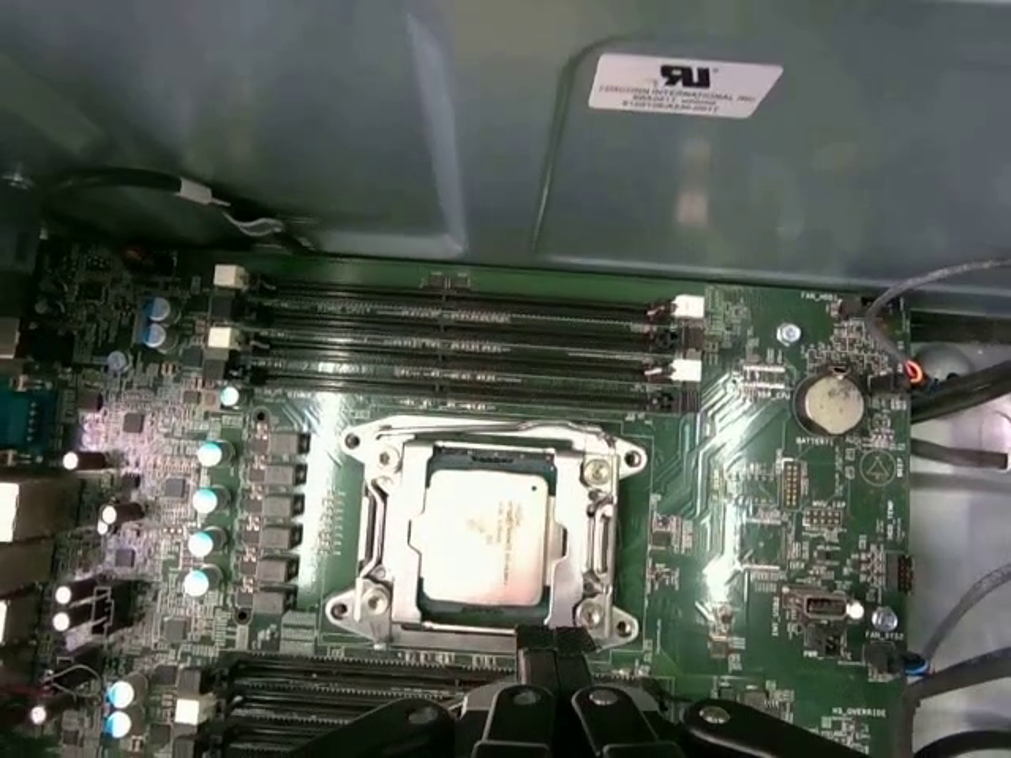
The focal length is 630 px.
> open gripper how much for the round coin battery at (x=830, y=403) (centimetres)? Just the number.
2.3
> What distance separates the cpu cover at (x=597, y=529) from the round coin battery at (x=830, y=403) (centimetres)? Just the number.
8.9
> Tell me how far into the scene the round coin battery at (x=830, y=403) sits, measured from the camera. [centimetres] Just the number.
20.8
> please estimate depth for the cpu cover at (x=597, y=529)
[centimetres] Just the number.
20.3
